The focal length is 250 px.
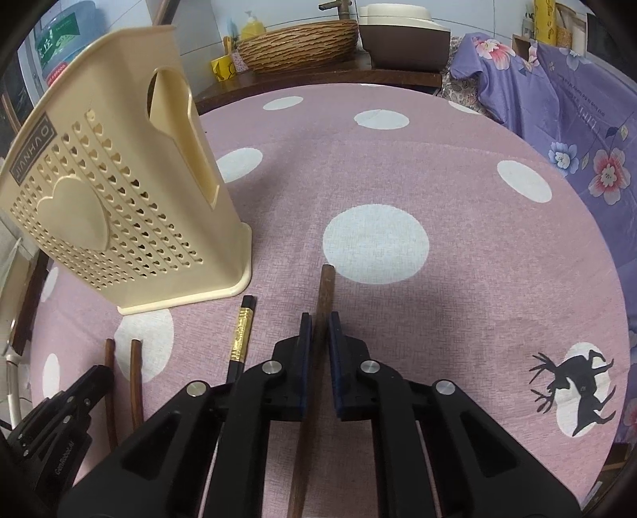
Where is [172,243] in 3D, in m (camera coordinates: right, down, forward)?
(-0.074, -0.007, 0.107)

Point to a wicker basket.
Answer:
[299, 44]

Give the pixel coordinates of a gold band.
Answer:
[241,335]

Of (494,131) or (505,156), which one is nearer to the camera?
(505,156)

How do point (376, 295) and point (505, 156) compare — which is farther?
point (505, 156)

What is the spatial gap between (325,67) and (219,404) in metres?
0.726

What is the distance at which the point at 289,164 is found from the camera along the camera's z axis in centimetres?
22.9

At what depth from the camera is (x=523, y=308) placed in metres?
0.111

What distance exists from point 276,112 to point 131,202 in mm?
322

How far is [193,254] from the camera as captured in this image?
4.63 inches

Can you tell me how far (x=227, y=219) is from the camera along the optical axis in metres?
0.139

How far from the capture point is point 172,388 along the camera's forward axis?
0.383 ft

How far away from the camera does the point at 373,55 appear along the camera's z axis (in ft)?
1.451

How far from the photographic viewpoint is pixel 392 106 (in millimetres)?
292

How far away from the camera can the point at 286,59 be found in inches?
19.35

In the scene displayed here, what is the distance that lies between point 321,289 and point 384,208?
0.259 feet

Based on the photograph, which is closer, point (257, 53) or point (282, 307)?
point (282, 307)

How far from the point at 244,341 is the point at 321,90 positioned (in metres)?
0.435

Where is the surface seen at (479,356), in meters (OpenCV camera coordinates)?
(0.087, 0.053, 0.104)
